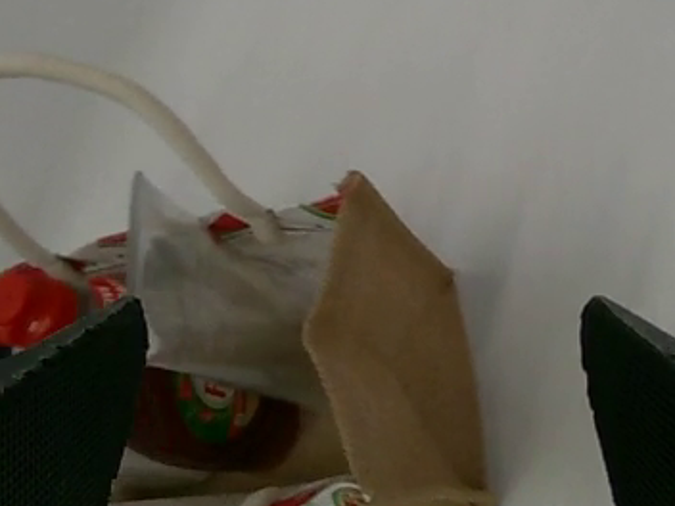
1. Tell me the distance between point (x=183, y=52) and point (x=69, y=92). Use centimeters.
10.8
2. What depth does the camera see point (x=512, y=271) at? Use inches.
16.7
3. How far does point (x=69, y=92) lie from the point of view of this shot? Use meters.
0.627
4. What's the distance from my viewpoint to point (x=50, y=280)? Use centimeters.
29.3
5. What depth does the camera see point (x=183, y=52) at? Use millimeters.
593
